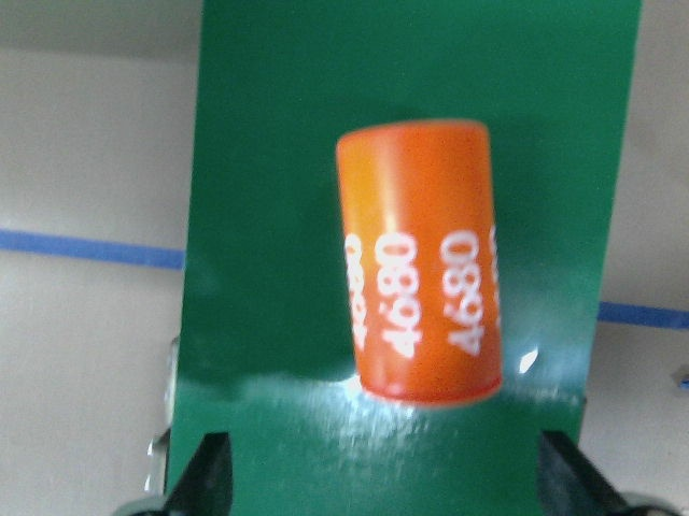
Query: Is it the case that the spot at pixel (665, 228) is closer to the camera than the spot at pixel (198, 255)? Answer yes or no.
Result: No.
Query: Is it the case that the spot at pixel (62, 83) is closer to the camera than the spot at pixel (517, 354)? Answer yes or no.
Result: No.
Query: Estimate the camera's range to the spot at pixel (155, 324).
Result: 24.9 cm.
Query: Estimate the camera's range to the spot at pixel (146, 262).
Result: 24.5 cm.
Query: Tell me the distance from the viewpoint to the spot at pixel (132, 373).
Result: 25.1 cm.
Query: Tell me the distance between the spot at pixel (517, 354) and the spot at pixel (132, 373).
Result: 18.6 cm.
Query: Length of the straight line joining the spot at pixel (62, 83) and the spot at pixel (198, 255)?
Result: 13.5 cm.
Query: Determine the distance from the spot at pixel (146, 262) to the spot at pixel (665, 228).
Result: 25.9 cm.
